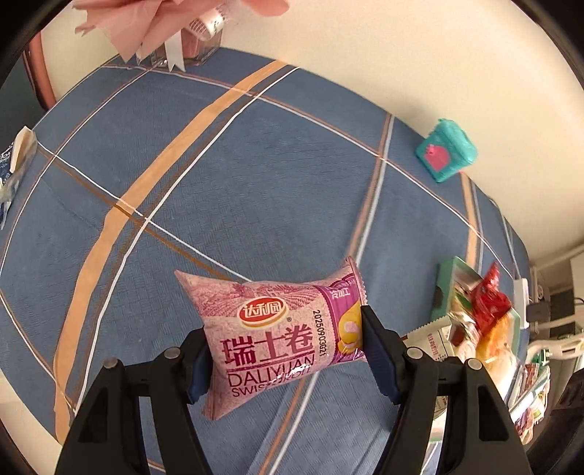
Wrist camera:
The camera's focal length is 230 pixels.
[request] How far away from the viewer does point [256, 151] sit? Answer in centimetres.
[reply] About 21.9 cm from the camera.
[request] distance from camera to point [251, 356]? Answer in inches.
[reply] The camera is 3.0 in from point [251, 356].
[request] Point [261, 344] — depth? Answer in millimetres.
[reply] Looks like 79 mm.
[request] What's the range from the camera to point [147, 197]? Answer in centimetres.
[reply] Close to 17.5 cm.
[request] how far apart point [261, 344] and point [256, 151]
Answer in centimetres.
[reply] They're about 20.0 cm apart.
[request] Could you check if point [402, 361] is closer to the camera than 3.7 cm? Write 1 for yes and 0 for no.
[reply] 0
